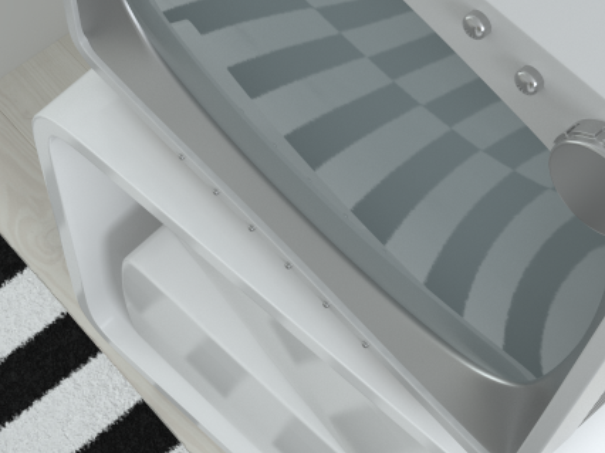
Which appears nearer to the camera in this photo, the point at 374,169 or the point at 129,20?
the point at 374,169

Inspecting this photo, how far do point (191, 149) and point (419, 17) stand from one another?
0.30 m

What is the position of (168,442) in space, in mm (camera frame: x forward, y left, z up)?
(1250, 134, -215)

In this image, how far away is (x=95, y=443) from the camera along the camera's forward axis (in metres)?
1.24

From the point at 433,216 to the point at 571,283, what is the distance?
0.26 feet

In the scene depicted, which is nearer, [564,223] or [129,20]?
[564,223]

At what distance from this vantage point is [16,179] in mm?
1385

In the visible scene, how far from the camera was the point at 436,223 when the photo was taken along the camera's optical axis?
0.62m

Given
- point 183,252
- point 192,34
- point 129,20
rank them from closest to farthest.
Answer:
point 192,34 < point 129,20 < point 183,252

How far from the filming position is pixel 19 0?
1.37 metres

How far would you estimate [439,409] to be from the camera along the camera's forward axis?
0.74m

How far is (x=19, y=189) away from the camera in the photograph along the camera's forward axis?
1.38 meters

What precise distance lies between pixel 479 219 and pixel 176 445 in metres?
0.72

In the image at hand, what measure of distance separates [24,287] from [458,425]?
70 cm

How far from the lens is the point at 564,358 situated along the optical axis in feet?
2.08

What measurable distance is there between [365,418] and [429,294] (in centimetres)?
20

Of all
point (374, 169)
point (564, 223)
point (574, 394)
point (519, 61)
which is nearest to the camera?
point (519, 61)

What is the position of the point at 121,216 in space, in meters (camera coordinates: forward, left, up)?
(1.09, 0.16, 0.01)

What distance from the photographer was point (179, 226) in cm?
83

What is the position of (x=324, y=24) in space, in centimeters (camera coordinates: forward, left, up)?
(59, -1, 9)

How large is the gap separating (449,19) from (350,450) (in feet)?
1.76

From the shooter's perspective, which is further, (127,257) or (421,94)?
(127,257)

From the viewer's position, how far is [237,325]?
102 cm
